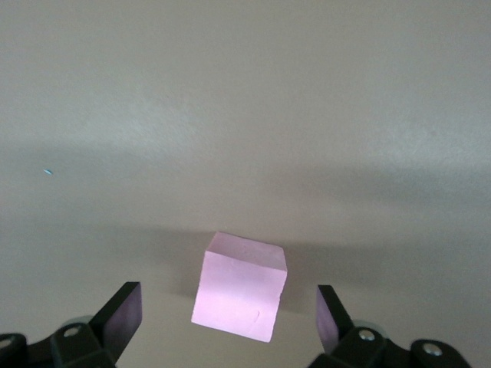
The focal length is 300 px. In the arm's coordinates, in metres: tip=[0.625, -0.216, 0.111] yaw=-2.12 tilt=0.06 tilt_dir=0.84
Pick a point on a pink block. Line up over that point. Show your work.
Pink block: at (242, 279)
Where the gripper would land: (239, 263)
Error right in the picture ≈ 0.002 m
Error up in the picture ≈ -0.013 m
Picture right, in the arm's axes = (cos(yaw), sin(yaw)) = (cos(-2.12), sin(-2.12)) = (-0.522, -0.853)
Picture up, in the arm's axes = (-sin(yaw), cos(yaw)) = (0.853, -0.522)
Move = error right × picture right + error up × picture up = 0.002 × (-0.522, -0.853) + (-0.013) × (0.853, -0.522) = (-0.012, 0.005) m
Goal = tip + move = (0.625, -0.216) + (-0.012, 0.005) = (0.613, -0.211) m
Length of the move = √((-0.012)² + 0.005²) = 0.013 m
Lined up before the move (within 0.02 m)? 0.013 < 0.02, so yes
